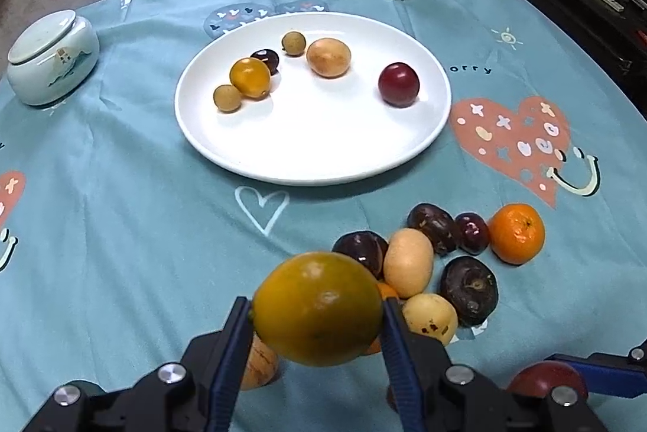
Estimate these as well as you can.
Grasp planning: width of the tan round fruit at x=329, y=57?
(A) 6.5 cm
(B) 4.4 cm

B

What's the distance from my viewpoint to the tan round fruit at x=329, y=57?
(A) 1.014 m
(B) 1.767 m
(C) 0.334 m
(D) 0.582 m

C

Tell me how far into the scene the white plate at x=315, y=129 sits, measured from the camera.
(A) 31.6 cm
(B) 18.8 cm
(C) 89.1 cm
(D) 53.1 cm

A

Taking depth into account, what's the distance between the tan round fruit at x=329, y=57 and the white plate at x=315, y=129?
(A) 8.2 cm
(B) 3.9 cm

A

